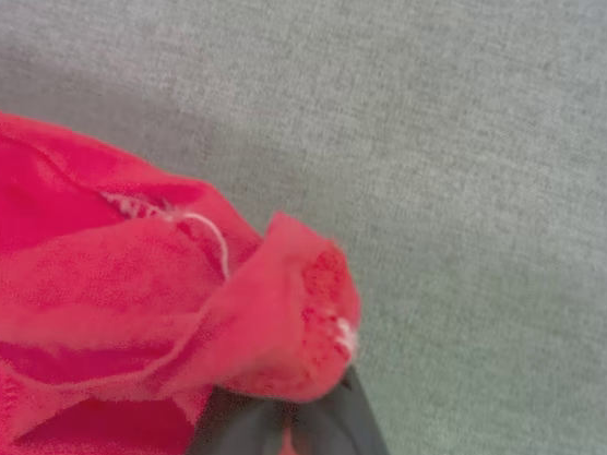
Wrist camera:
Q1. Does the surface at (321, 418) lie farther from the camera than the surface at (285, 129)? Return a boolean.
A1. False

Q2. How far does the surface at (364, 35) lie from the point of view of this shot? Tell me briefly.
A2. Approximately 16.7 centimeters.

Q3. In three-dimensional space, how far apart are the surface at (516, 318) and the surface at (603, 179)? Tell me briefly.
A3. About 5.0 centimeters.

Q4. The surface at (516, 318): less than 30 centimeters from camera? Return a boolean.
A4. True

Q5. Let me know the depth of the surface at (603, 179). Tell me briefly.
A5. The surface at (603, 179) sits about 16.4 centimeters away.

Q6. If I drew a straight line from the surface at (364, 35) to the surface at (366, 282), how long would it be? Tell me briefly.
A6. Around 7.7 centimeters.

Q7. what is distance of the surface at (130, 98) to the camera
Tell me briefly.
A7. Depth: 16.0 centimeters.

